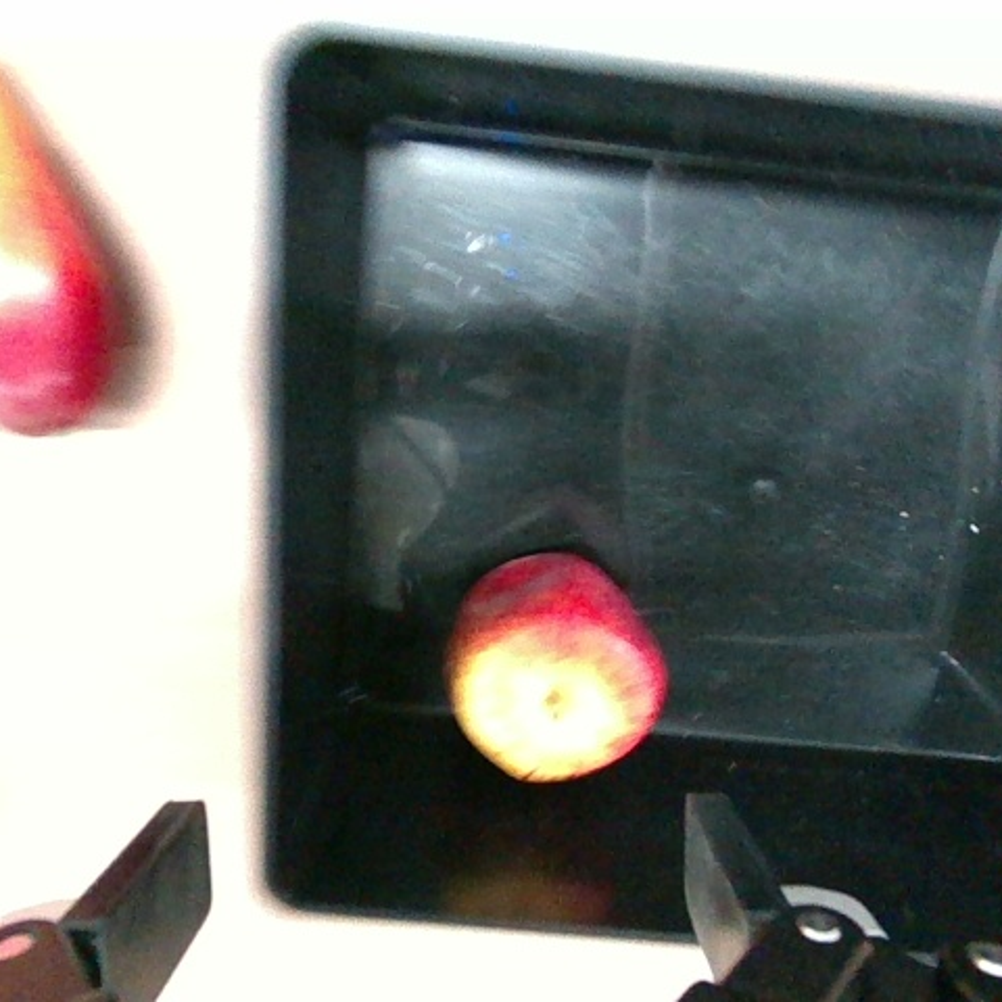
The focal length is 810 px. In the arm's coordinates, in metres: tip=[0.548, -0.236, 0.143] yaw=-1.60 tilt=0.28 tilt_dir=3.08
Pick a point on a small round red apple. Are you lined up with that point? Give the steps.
Small round red apple: pixel (554, 666)
Spot straight below the gripper: (477, 530)
Gap right in the picture ≈ 0.026 m
Gap up in the picture ≈ -0.017 m
Picture right, in the arm's axes = (cos(yaw), sin(yaw)) = (cos(-1.60), sin(-1.60)) = (-0.029, -1.000)
Picture up, in the arm's axes = (-sin(yaw), cos(yaw)) = (1.000, -0.029)
Move = gap right × picture right + gap up × picture up = 0.026 × (-0.029, -1.000) + (-0.017) × (1.000, -0.029) = (-0.018, -0.026) m
New position = tip + move = (0.548, -0.236) + (-0.018, -0.026) = (0.530, -0.262) m
Distance to move = √((-0.018)² + (-0.026)²) = 0.032 m
Lined up (within 0.02 m)? 0.032 ≥ 0.02, so no
